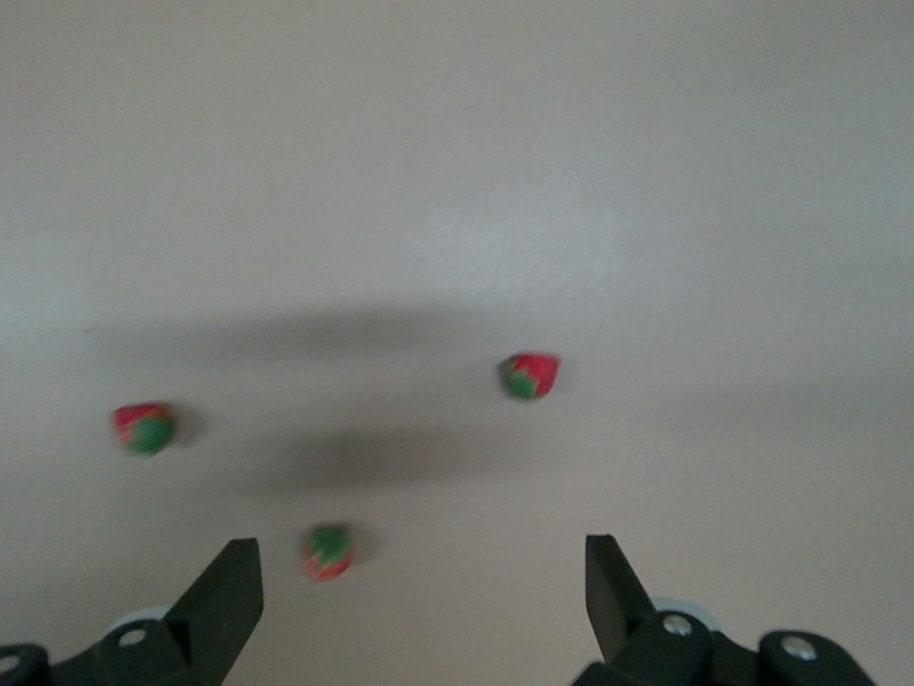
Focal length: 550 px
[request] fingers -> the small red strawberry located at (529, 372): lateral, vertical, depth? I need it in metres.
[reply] Right 0.056 m, up 0.021 m, forward 0.191 m.
